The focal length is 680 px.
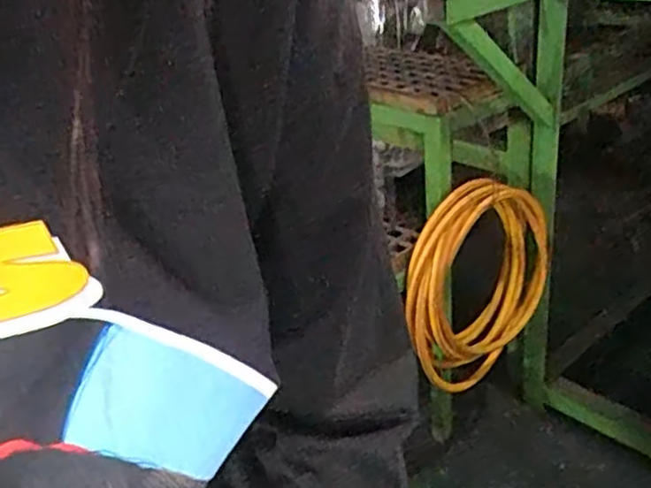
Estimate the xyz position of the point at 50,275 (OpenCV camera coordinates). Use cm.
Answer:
(-7.4, 0.8, 18.2)

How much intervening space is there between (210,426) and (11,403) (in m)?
0.058

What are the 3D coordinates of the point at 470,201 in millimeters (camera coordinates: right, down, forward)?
(244, -72, 1149)

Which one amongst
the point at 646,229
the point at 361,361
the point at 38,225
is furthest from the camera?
the point at 646,229

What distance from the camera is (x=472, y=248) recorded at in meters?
1.352

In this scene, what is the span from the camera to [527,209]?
1.237 meters

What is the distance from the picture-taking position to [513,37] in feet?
3.923

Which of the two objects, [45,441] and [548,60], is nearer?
[45,441]

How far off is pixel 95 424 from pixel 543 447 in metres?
1.446

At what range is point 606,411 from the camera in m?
1.454

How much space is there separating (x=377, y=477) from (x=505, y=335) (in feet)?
3.442

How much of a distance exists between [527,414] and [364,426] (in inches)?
51.33

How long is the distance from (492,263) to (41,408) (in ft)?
3.954

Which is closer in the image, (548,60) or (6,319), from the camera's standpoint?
(6,319)

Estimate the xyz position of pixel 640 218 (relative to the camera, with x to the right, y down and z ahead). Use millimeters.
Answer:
(1029, -82, 2220)

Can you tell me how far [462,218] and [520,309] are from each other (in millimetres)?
266

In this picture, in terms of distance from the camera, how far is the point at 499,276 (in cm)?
132.2

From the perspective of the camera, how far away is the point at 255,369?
0.211 m

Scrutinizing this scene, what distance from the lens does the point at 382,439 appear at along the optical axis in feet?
1.122

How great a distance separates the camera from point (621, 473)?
54.51 inches

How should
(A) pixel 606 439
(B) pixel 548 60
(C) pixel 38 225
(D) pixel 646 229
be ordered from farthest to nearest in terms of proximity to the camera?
1. (D) pixel 646 229
2. (A) pixel 606 439
3. (B) pixel 548 60
4. (C) pixel 38 225

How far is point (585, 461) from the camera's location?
143.1 centimetres
